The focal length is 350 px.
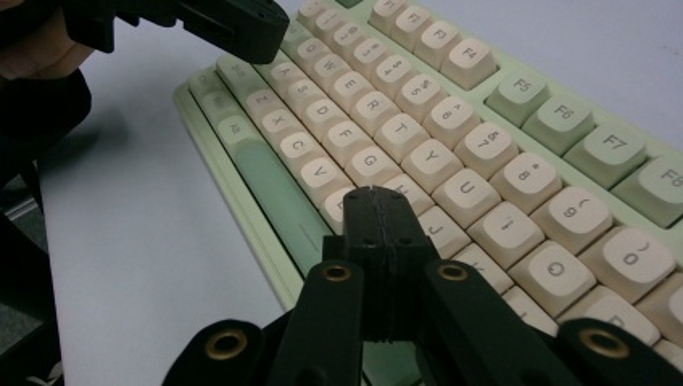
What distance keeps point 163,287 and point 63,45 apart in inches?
4.85

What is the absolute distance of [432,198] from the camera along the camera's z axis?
13.3 cm

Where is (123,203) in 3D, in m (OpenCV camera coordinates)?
(-0.121, 0.006, 0.193)

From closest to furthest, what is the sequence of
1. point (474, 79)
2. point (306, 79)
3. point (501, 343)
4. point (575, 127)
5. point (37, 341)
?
point (501, 343), point (575, 127), point (474, 79), point (306, 79), point (37, 341)

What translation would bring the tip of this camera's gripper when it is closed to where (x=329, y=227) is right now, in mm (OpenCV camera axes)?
(-13, 7, 21)

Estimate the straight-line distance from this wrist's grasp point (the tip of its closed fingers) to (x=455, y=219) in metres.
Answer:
0.035

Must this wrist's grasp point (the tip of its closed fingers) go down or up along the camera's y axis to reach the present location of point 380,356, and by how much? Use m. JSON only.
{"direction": "down", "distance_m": 0.038}

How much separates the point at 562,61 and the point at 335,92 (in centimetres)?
12.8

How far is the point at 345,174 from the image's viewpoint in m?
0.144

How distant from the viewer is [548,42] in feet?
0.657

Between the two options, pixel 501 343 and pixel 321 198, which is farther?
pixel 321 198

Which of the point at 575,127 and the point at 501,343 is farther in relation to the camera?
the point at 575,127

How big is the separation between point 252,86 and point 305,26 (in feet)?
0.176

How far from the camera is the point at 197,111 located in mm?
187

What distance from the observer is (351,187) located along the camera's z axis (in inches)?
5.45

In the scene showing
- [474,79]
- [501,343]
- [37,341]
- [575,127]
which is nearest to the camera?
[501,343]

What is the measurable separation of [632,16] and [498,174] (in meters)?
0.162

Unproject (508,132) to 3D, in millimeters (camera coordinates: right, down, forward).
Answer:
(65, -23, 136)

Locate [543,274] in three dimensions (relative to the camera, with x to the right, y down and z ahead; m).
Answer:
(0.062, 0.025, 0.106)

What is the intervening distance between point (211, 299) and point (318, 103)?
0.101 meters

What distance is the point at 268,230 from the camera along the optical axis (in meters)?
0.139

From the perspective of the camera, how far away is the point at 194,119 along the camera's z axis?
0.609 feet

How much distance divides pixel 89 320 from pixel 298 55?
0.164 meters

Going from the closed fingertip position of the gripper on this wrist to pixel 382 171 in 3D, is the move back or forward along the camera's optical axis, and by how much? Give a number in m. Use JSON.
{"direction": "forward", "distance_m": 0.024}

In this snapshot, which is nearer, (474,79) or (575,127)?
(575,127)

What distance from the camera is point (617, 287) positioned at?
0.332ft

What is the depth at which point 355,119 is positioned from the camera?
6.32 inches
